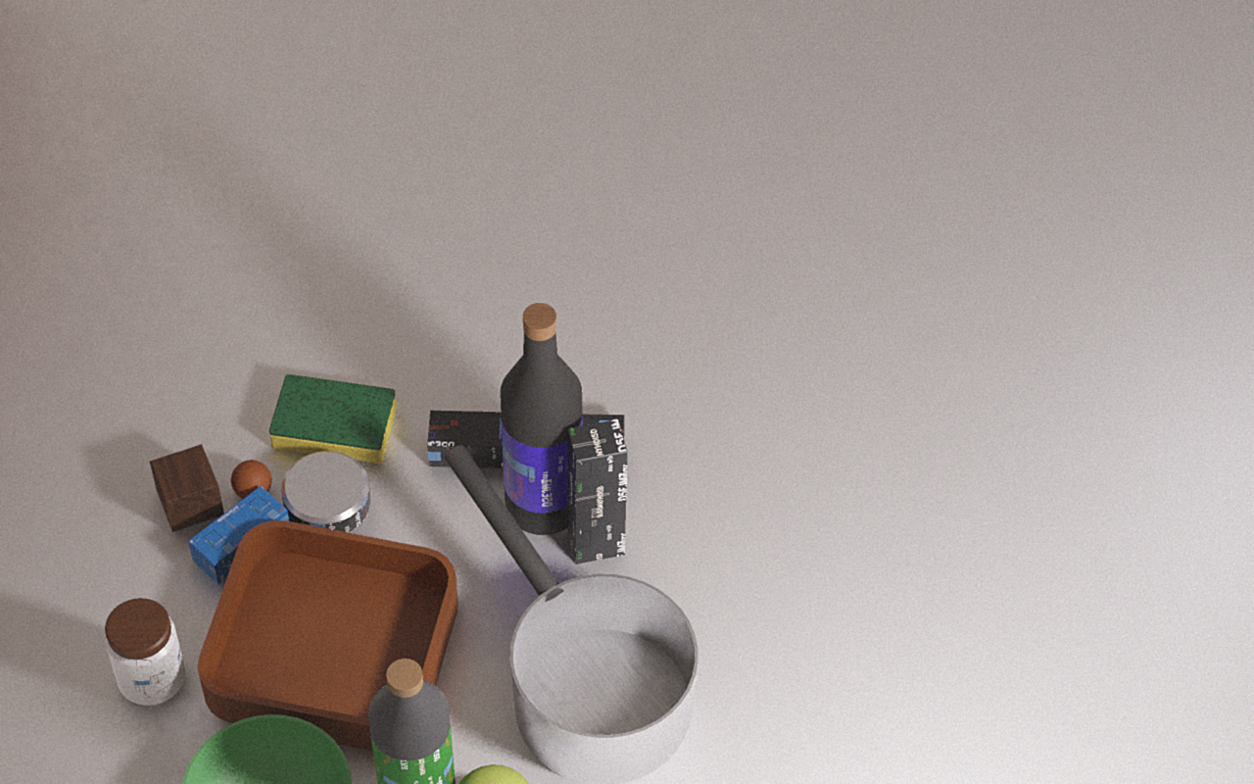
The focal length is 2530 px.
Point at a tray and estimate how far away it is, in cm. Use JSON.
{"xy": [323, 625], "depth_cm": 239.6}
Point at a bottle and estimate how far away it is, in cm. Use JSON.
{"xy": [410, 729], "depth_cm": 214.4}
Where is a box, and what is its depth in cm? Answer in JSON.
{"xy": [230, 532], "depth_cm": 241.6}
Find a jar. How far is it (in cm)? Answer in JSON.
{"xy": [144, 652], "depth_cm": 226.9}
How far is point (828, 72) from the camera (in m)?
2.829
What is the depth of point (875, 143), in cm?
276.8
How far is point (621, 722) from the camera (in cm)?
233.9
